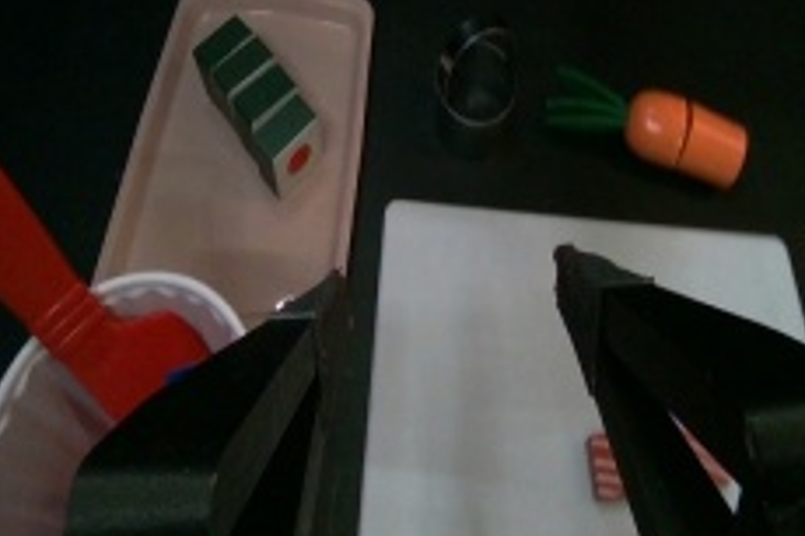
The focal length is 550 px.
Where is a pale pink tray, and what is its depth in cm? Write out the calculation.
Pixel: (190, 201)
Edges: (146, 112), (354, 175)
Size in the image = sqrt((354 - 146)^2 + (175 - 112)^2) = 217 px
Real size: about 14.5 cm
Depth = focal length * real size / size in the image = 550 * 14.5 / 217 = 36.8 cm
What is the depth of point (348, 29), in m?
0.419
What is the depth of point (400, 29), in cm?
42.4
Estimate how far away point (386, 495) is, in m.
0.289
